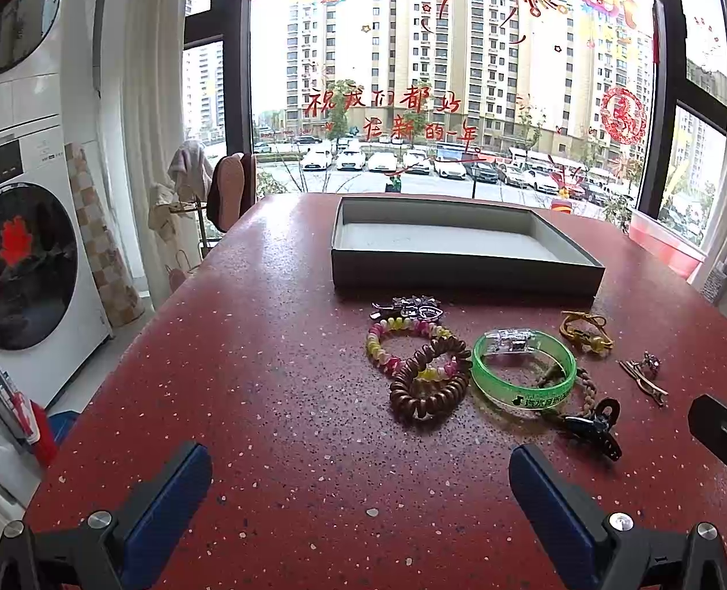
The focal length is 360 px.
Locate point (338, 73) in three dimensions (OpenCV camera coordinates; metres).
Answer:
(-0.087, -0.832, 1.140)

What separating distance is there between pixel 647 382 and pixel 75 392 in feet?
4.657

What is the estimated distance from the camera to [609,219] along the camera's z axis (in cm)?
127.4

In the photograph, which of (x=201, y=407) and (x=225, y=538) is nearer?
(x=225, y=538)

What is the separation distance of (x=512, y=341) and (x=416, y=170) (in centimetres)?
118.3

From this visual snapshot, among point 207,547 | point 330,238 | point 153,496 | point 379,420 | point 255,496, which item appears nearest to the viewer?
point 153,496

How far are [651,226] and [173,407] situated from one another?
1403 mm

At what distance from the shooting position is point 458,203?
0.496m

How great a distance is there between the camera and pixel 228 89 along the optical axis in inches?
44.25

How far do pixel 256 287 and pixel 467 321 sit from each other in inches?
7.65

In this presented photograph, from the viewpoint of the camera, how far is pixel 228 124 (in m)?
1.192

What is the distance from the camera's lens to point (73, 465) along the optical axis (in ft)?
0.464

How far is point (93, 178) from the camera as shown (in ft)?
3.655

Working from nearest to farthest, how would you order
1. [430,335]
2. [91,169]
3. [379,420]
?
1. [379,420]
2. [430,335]
3. [91,169]

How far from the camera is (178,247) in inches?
44.96

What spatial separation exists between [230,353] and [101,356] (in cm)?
123.1

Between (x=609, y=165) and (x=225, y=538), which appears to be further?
(x=609, y=165)

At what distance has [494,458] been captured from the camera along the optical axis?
0.167 meters

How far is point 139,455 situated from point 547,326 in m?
0.321

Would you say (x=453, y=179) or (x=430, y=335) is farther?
(x=453, y=179)

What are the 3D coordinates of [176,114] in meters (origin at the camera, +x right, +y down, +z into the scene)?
(-0.658, -0.676, 1.038)

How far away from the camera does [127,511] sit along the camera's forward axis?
6.0 centimetres

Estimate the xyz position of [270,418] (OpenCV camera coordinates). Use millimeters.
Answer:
(-54, 70, 190)
